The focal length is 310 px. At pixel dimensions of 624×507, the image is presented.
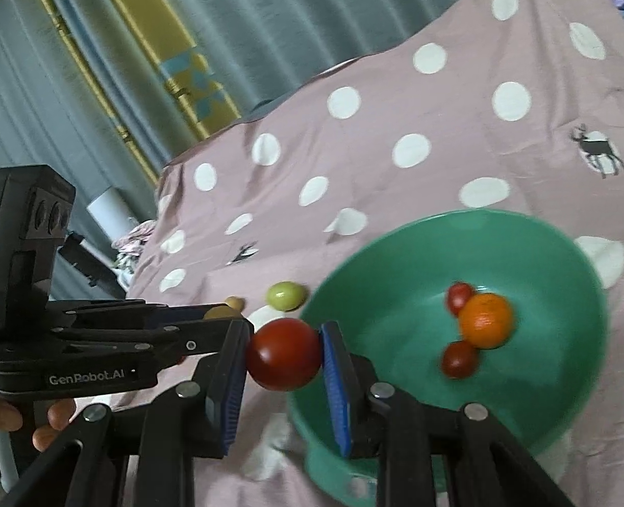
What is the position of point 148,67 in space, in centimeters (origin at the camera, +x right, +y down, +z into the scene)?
(-63.3, -74.6, 95.6)

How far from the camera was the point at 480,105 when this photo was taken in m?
0.420

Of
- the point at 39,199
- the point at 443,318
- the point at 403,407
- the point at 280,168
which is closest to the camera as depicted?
the point at 403,407

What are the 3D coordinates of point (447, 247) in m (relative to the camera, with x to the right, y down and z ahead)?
(0.116, -0.005, 0.250)

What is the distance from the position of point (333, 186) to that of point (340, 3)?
72.4 centimetres

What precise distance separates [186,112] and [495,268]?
1137mm

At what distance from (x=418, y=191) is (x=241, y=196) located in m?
0.435

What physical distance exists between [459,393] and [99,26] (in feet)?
4.913

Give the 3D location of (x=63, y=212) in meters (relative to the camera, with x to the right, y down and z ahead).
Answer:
(-0.147, -0.024, 0.142)

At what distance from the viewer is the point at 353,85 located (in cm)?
56.7

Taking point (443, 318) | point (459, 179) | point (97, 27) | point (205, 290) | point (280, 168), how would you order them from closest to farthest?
point (443, 318) → point (459, 179) → point (205, 290) → point (280, 168) → point (97, 27)

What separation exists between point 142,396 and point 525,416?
1.373 ft

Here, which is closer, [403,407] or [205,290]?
[403,407]

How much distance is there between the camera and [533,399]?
0.494 feet

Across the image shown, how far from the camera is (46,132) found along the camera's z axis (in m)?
1.118

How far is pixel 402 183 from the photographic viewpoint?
0.470m

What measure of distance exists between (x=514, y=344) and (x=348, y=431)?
0.189m

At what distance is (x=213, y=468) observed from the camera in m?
0.196

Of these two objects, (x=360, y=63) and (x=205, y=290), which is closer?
(x=205, y=290)

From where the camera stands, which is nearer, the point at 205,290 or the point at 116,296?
the point at 205,290

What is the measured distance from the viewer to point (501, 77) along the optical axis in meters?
0.382

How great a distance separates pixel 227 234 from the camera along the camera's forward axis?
26.71 inches

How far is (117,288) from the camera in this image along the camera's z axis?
1.416 meters
